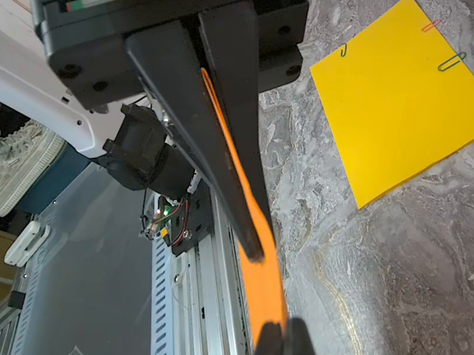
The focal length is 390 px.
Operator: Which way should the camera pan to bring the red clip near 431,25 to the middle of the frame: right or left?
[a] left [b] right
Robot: b
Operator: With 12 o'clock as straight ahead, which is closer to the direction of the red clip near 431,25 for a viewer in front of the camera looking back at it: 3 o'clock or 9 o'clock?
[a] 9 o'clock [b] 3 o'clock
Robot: a
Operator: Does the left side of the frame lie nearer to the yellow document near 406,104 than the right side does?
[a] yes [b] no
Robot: b
